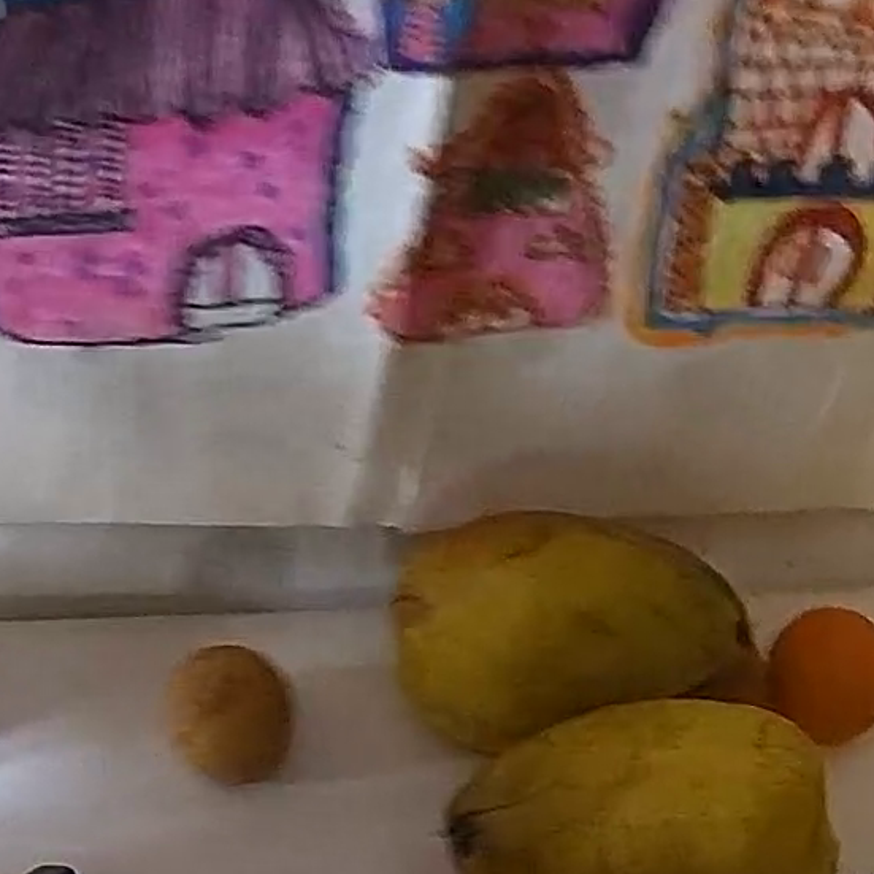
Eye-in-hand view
Is the arm less likely to bump nearby things while moving the small brown fruit at (230, 713) than while moving the yellow fruit at (654, 841)?
a) yes
b) no
Answer: a
Measuring each object's horizontal distance from the right edge of the image, which is closer, the yellow fruit at (654, 841) or the small orange at (830, 670)?
a) the yellow fruit
b) the small orange
Answer: b
If a detector's box slid from the small brown fruit at (230, 713) onto the small orange at (830, 670) by mistake, did it slide right or left?
a) left
b) right
Answer: b
Centered and lined up on top of the small brown fruit at (230, 713), would the yellow fruit at (654, 841) extend past both ends of it?
a) no
b) yes
Answer: b
If you stood opposite the camera facing the lens, which side is the yellow fruit at (654, 841) on, right or left?
a) right
b) left
Answer: b
